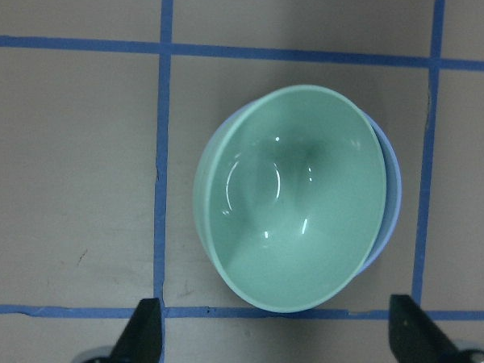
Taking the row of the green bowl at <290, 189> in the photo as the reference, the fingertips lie below it.
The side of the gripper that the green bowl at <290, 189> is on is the right.
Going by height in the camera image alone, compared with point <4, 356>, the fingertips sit higher.
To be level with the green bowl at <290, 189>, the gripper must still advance 18 centimeters.
